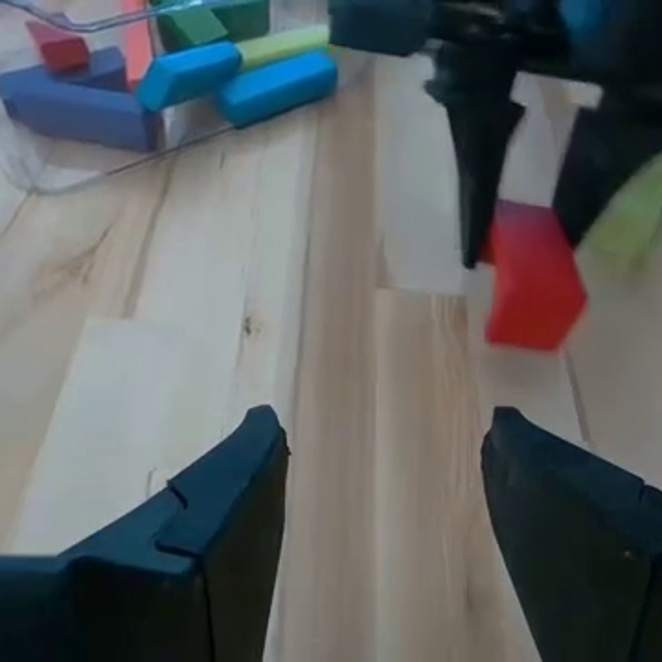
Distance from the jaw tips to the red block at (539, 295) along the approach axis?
Roughly 11.8 cm.
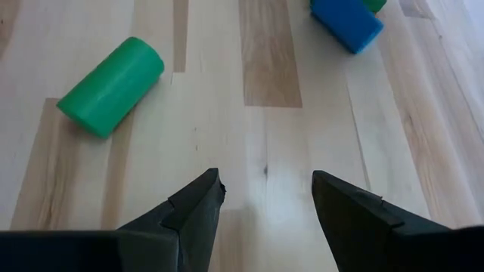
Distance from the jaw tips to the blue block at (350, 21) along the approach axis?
Roughly 12.8 cm.
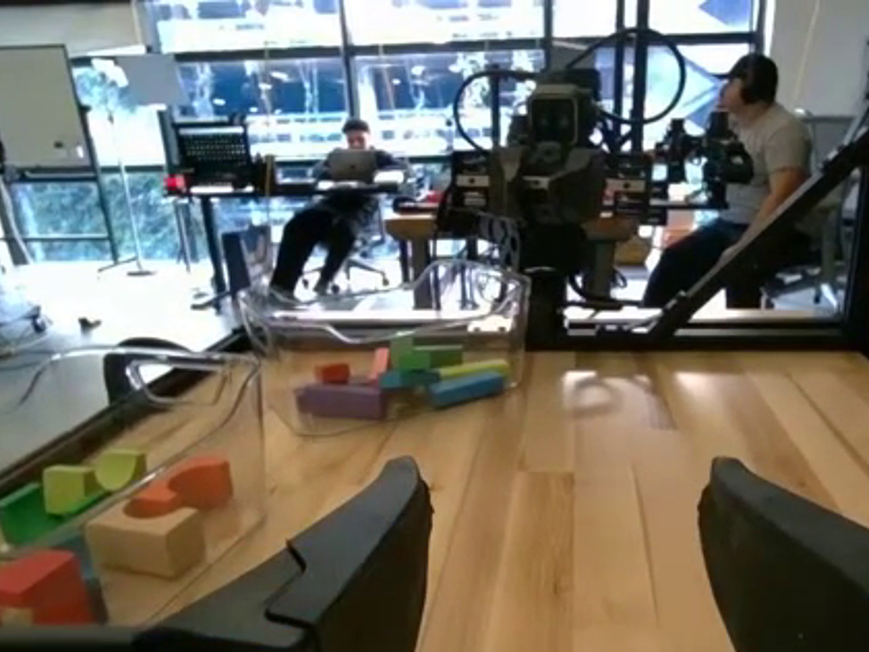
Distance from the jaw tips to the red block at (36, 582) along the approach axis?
Roughly 15.3 cm.
